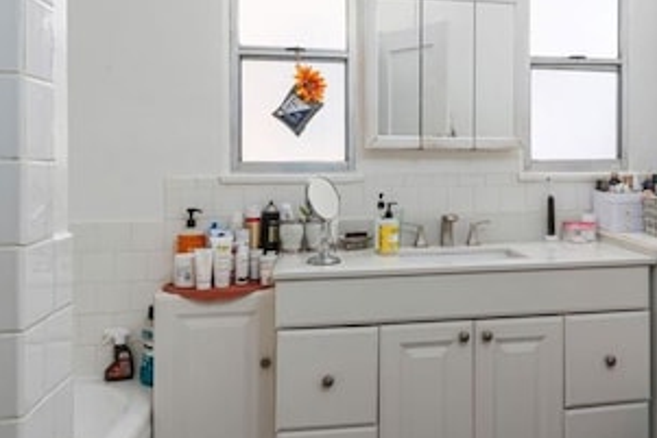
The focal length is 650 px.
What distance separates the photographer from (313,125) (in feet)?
8.73

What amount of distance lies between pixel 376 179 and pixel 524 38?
0.86 metres

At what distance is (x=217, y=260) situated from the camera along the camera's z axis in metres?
2.28

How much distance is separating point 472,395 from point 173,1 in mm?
1804

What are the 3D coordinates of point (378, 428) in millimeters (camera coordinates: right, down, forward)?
(174, 666, 2125)

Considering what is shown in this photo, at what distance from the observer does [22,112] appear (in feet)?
3.12

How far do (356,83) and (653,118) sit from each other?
1.30m

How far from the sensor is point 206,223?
260 centimetres

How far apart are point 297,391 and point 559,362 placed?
86 cm

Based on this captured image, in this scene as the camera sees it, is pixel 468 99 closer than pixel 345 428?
No

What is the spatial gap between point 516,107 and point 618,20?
0.65 metres

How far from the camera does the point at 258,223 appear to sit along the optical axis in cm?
252

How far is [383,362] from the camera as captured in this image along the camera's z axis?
212cm

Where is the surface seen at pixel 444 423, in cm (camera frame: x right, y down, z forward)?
(39, 67, 213)

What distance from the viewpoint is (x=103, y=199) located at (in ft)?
8.59

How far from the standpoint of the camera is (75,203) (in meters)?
2.62

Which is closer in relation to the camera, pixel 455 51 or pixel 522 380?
pixel 522 380

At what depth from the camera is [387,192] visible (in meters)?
2.63

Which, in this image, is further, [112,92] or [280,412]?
[112,92]

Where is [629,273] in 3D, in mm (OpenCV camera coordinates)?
(1034, 193, 2085)

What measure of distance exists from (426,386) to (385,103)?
43.1 inches
